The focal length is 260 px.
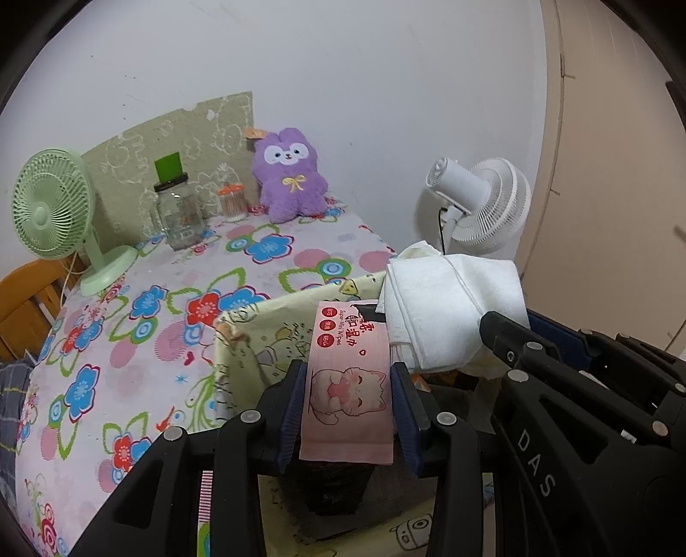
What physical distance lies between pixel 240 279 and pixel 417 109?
627mm

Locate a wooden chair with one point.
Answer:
(26, 300)

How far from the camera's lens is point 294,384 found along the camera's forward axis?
100 mm

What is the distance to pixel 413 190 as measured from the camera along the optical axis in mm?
720

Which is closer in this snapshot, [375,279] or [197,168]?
[375,279]

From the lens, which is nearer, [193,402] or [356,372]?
[356,372]

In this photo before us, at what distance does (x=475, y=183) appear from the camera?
554mm

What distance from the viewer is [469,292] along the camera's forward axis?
133 millimetres

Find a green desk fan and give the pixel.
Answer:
(52, 214)

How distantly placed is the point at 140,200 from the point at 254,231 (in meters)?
0.328

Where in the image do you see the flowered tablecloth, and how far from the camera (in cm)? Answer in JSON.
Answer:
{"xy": [129, 326], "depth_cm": 28.6}

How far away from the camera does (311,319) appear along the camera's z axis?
17.5cm

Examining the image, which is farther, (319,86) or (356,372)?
(319,86)

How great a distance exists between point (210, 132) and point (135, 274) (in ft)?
1.109

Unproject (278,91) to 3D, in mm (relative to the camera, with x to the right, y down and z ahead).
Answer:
(-147, -458, 431)

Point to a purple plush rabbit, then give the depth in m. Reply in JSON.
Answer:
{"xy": [290, 176], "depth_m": 0.455}

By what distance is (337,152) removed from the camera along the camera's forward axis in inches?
22.73

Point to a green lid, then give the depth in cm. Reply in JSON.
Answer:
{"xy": [169, 168], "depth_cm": 35.0}

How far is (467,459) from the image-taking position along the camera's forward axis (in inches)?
2.17

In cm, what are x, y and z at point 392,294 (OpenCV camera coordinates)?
(2.5, -0.3, 14.0)

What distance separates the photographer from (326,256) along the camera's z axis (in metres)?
0.387

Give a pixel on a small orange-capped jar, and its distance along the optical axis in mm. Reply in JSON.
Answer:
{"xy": [234, 204], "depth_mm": 488}

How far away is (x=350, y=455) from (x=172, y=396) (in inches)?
8.33
